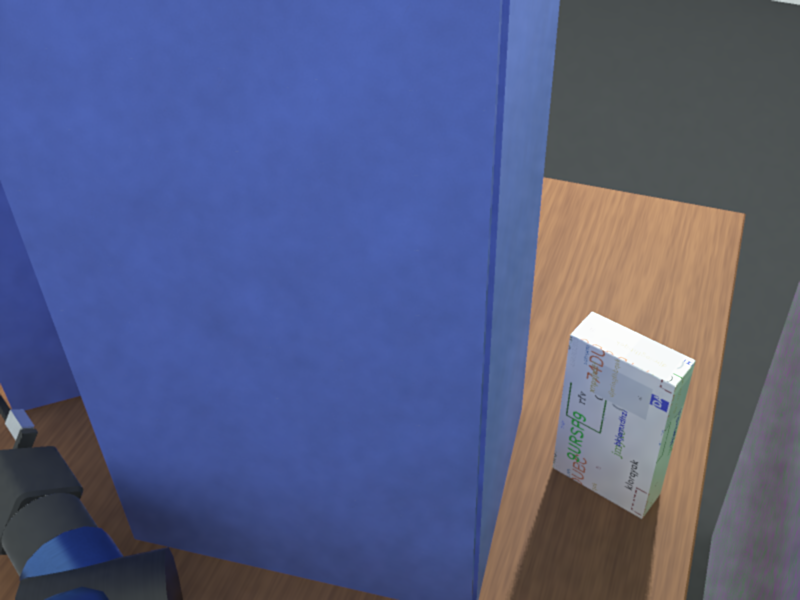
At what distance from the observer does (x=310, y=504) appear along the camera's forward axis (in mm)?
748

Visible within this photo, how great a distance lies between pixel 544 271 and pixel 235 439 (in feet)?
1.696

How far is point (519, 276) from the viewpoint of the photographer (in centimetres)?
70.4

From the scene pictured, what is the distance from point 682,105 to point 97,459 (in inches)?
84.89

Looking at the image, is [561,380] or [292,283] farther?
[561,380]

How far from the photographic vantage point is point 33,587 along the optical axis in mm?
697

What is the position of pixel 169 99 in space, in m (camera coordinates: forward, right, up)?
(0.519, -0.125, 0.109)

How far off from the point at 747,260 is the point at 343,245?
5.928 ft

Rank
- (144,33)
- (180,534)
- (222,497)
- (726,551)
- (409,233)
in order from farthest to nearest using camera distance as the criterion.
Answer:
(726,551) > (180,534) > (222,497) > (409,233) > (144,33)

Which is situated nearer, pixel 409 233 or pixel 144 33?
pixel 144 33

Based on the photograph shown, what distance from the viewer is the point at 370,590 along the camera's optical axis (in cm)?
81.2

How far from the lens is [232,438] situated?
716 millimetres

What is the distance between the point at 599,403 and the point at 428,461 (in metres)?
0.207

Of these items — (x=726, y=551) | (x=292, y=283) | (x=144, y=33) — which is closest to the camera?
(x=144, y=33)

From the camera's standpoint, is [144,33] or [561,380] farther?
[561,380]

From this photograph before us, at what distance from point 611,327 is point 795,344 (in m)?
0.465

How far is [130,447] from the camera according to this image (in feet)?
2.499

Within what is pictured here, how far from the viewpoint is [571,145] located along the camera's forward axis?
2526mm

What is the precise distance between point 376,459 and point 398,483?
0.028m

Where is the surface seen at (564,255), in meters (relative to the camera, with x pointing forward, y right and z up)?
(1.139, 0.196, 0.053)

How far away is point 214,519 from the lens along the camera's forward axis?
2.631 ft

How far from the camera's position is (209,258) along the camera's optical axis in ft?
1.946

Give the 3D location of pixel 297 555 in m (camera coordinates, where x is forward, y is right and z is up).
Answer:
(0.806, -0.087, -0.216)
